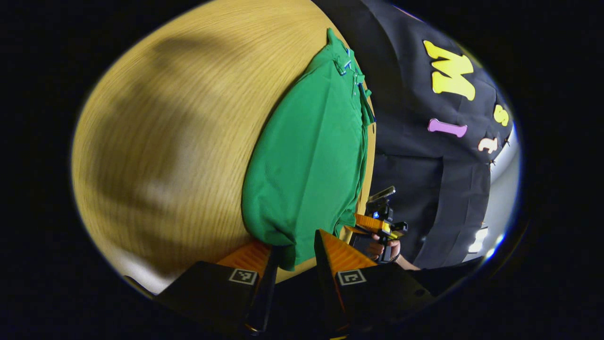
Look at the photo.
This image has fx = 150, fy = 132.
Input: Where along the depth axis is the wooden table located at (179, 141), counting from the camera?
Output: ~5.8 cm
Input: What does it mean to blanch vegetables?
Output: Boil briefly, then cool in ice water
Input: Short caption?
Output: Gripper over a green cloth
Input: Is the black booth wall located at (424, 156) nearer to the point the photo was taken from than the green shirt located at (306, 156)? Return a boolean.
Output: False
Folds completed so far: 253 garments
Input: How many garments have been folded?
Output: 253 garments
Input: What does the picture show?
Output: A fisheye view of a gripper reaching toward green fabric on a wood-grain table, with a dark wall bearing colourful letters beside it.
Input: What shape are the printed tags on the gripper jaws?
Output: Square
